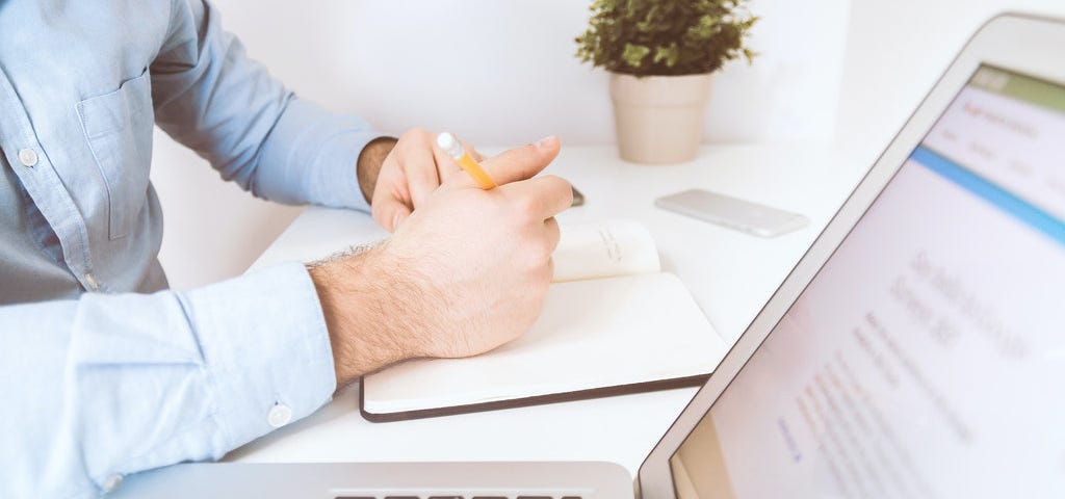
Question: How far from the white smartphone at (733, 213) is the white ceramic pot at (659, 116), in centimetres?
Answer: 18.0 cm

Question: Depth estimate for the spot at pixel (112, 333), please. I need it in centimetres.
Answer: 45.7 cm

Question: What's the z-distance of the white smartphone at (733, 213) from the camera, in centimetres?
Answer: 76.0 cm

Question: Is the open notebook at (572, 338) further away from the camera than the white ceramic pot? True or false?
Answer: False

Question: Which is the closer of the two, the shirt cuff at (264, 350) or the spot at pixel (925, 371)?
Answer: The spot at pixel (925, 371)

